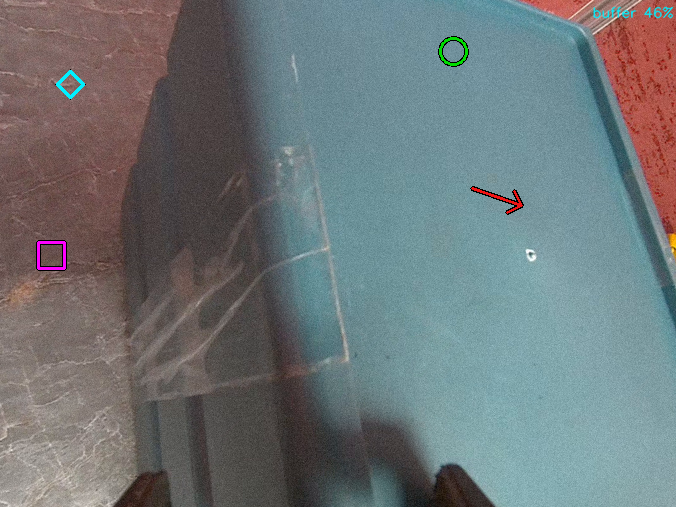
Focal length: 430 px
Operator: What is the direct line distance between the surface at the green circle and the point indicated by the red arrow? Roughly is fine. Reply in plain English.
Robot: About 56 millimetres apart.
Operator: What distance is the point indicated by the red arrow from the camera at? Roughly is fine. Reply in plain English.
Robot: It's 154 millimetres away.
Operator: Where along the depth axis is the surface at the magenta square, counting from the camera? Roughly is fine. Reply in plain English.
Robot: Roughly 259 millimetres from the viewpoint.
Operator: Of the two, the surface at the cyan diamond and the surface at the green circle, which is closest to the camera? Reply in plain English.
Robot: The surface at the green circle is nearer the lens.
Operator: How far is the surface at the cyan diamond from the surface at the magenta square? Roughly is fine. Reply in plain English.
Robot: I'd say 121 millimetres.
